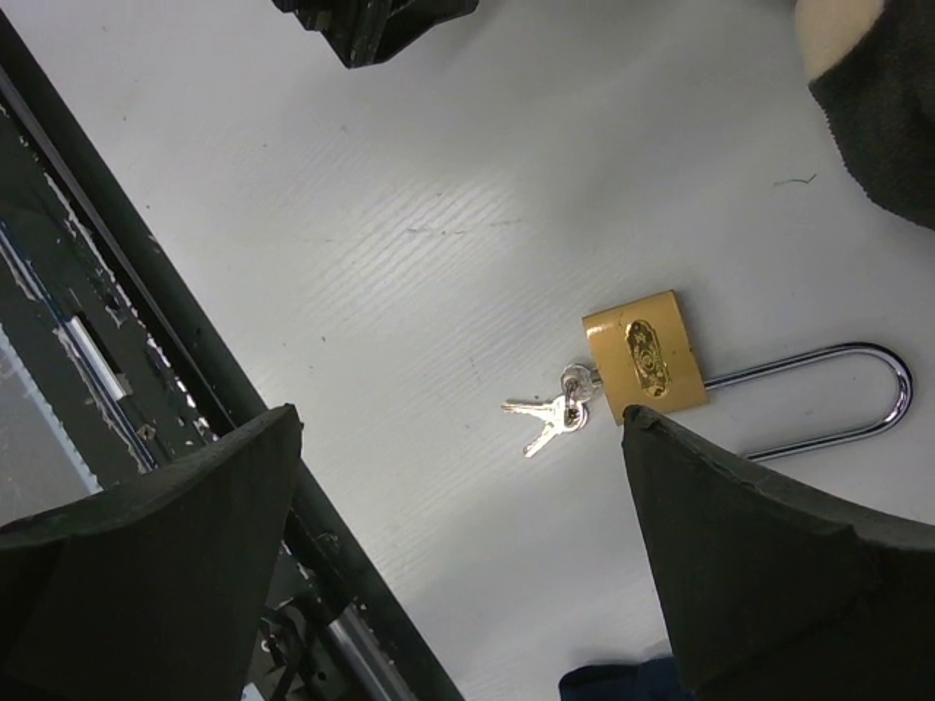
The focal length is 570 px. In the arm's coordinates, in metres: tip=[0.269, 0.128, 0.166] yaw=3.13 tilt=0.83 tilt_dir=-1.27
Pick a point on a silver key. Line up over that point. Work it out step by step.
Silver key: pixel (563, 416)
Where the gripper would land: (557, 353)
Offset right in the picture ≈ 0.003 m
Offset up in the picture ≈ -0.033 m
Picture right, in the arm's axes = (cos(yaw), sin(yaw)) = (cos(3.13), sin(3.13)) = (-1.000, 0.012)
Picture up, in the arm's axes = (-sin(yaw), cos(yaw)) = (-0.012, -1.000)
Move = offset right × picture right + offset up × picture up = 0.003 × (-1.000, 0.012) + (-0.033) × (-0.012, -1.000) = (-0.003, 0.033) m
Target = tip + move = (0.269, 0.128) + (-0.003, 0.033) = (0.266, 0.161) m
Length of the move = √((-0.003)² + 0.033²) = 0.033 m
Already lined up (within 0.02 m)? 0.033 ≥ 0.02, so no
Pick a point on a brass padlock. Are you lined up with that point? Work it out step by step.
Brass padlock: pixel (640, 346)
Where the gripper would land: (557, 353)
Offset right in the picture ≈ 0.042 m
Offset up in the picture ≈ 0.006 m
Picture right, in the arm's axes = (cos(yaw), sin(yaw)) = (cos(3.13), sin(3.13)) = (-1.000, 0.012)
Picture up, in the arm's axes = (-sin(yaw), cos(yaw)) = (-0.012, -1.000)
Move = offset right × picture right + offset up × picture up = 0.042 × (-1.000, 0.012) + 0.006 × (-0.012, -1.000) = (-0.042, -0.005) m
Target = tip + move = (0.269, 0.128) + (-0.042, -0.005) = (0.227, 0.123) m
Length of the move = √((-0.042)² + (-0.005)²) = 0.042 m
Lined up (within 0.02 m)? 0.042 ≥ 0.02, so no
